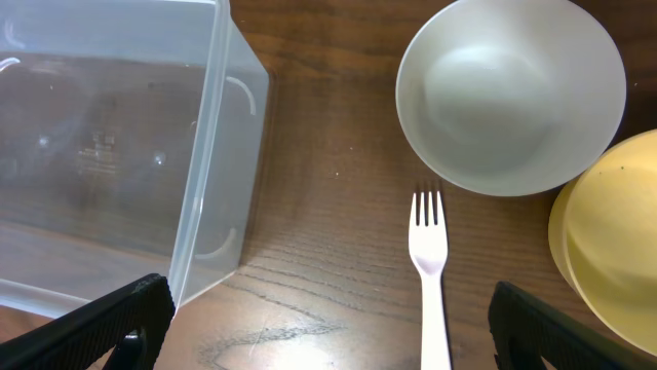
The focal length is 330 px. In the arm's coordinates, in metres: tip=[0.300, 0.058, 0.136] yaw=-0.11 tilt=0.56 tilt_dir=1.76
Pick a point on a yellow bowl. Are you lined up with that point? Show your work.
Yellow bowl: at (608, 252)
Going straight down, the gripper lands at: (363, 252)
Gap right in the picture ≈ 0.155 m
Gap up in the picture ≈ 0.004 m
Picture right, in the arm's axes = (cos(yaw), sin(yaw)) = (cos(-0.11), sin(-0.11)) = (0.994, -0.110)
Picture up, in the arm's axes = (-sin(yaw), cos(yaw)) = (0.110, 0.994)
Move = gap right × picture right + gap up × picture up = 0.155 × (0.994, -0.110) + 0.004 × (0.110, 0.994) = (0.155, -0.013) m
Goal = tip + move = (0.300, 0.058) + (0.155, -0.013) = (0.455, 0.045) m
Distance to move = √(0.155² + (-0.013)²) = 0.156 m
Lined up (within 0.02 m)? 0.156 ≥ 0.02, so no
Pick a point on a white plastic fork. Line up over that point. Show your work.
White plastic fork: at (427, 230)
Going straight down, the gripper lands at: (363, 252)
Gap right in the picture ≈ 0.044 m
Gap up in the picture ≈ 0.016 m
Picture right, in the arm's axes = (cos(yaw), sin(yaw)) = (cos(-0.11), sin(-0.11)) = (0.994, -0.110)
Picture up, in the arm's axes = (-sin(yaw), cos(yaw)) = (0.110, 0.994)
Move = gap right × picture right + gap up × picture up = 0.044 × (0.994, -0.110) + 0.016 × (0.110, 0.994) = (0.045, 0.011) m
Goal = tip + move = (0.300, 0.058) + (0.045, 0.011) = (0.345, 0.069) m
Distance to move = √(0.045² + 0.011²) = 0.046 m
Lined up before moving (within 0.02 m)? 0.046 ≥ 0.02, so no
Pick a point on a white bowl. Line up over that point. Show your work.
White bowl: at (509, 91)
Going straight down, the gripper lands at: (363, 252)
Gap right in the picture ≈ 0.101 m
Gap up in the picture ≈ 0.112 m
Picture right, in the arm's axes = (cos(yaw), sin(yaw)) = (cos(-0.11), sin(-0.11)) = (0.994, -0.110)
Picture up, in the arm's axes = (-sin(yaw), cos(yaw)) = (0.110, 0.994)
Move = gap right × picture right + gap up × picture up = 0.101 × (0.994, -0.110) + 0.112 × (0.110, 0.994) = (0.113, 0.100) m
Goal = tip + move = (0.300, 0.058) + (0.113, 0.100) = (0.413, 0.158) m
Distance to move = √(0.113² + 0.100²) = 0.151 m
Lined up before moving (within 0.02 m)? 0.151 ≥ 0.02, so no
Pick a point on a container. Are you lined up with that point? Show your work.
Container: at (136, 78)
Going straight down, the gripper lands at: (363, 252)
Gap right in the picture ≈ -0.192 m
Gap up in the picture ≈ 0.141 m
Picture right, in the arm's axes = (cos(yaw), sin(yaw)) = (cos(-0.11), sin(-0.11)) = (0.994, -0.110)
Picture up, in the arm's axes = (-sin(yaw), cos(yaw)) = (0.110, 0.994)
Move = gap right × picture right + gap up × picture up = -0.192 × (0.994, -0.110) + 0.141 × (0.110, 0.994) = (-0.175, 0.161) m
Goal = tip + move = (0.300, 0.058) + (-0.175, 0.161) = (0.125, 0.219) m
Distance to move = √((-0.175)² + 0.161²) = 0.238 m
Lined up (within 0.02 m)? 0.238 ≥ 0.02, so no
